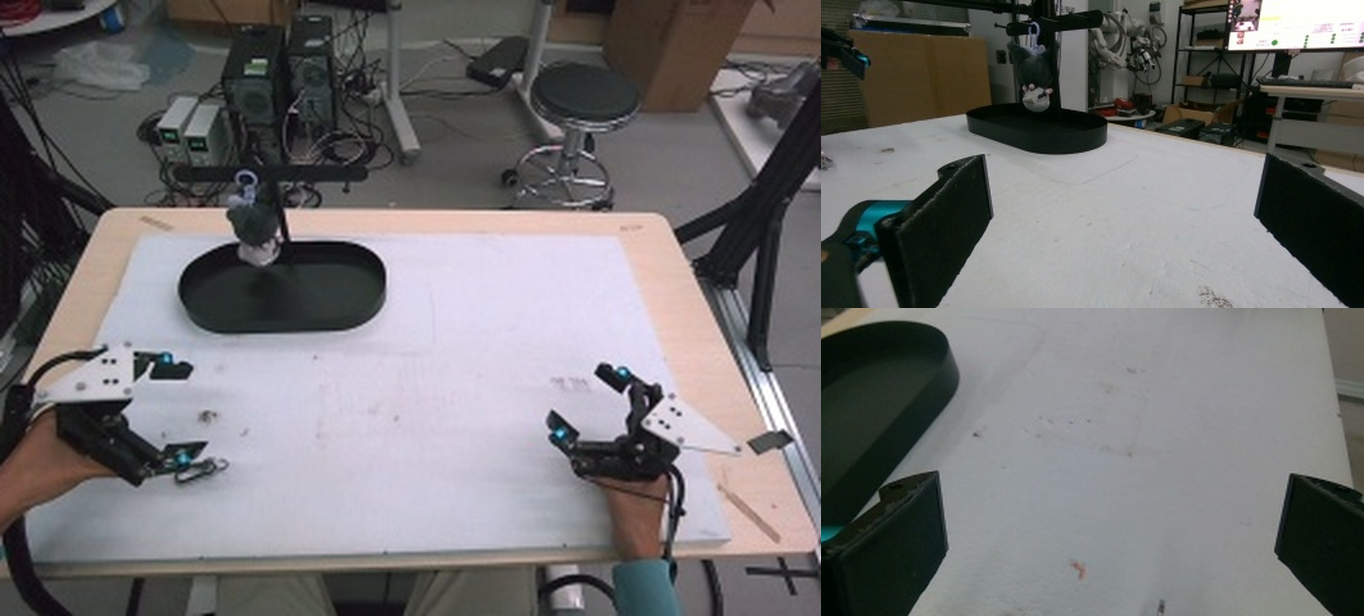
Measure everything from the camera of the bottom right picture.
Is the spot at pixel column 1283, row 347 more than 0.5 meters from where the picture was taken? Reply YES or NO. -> NO
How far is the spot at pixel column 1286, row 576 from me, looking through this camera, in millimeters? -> 188 millimeters
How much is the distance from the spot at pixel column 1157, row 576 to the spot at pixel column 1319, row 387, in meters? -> 0.213 meters
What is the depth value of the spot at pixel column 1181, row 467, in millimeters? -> 237 millimeters
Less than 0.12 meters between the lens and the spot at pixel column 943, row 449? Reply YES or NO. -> NO
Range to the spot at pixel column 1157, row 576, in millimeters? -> 189 millimeters
